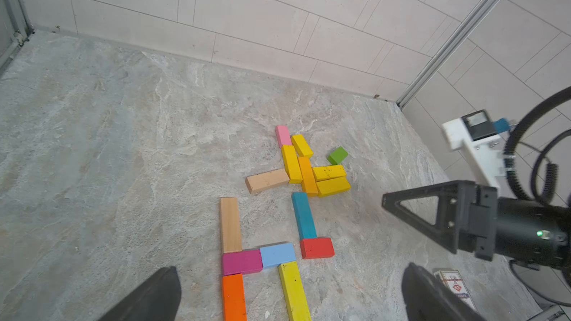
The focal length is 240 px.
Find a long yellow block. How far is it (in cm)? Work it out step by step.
Position in the image: (291, 164)
Edges: (286, 145), (296, 183)
Apparent size = sqrt((296 - 286)**2 + (183 - 145)**2) = 39 px
Actual size ~ 8.9 cm
Depth = focal length * actual size / apparent size = 240 * 8.9 / 39 = 54.8 cm
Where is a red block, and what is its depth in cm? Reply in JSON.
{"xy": [317, 248], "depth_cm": 42.5}
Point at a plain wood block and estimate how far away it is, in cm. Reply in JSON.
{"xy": [231, 236], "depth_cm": 37.6}
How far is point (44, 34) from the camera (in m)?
0.490
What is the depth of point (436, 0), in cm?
72.9
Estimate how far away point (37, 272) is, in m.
0.275
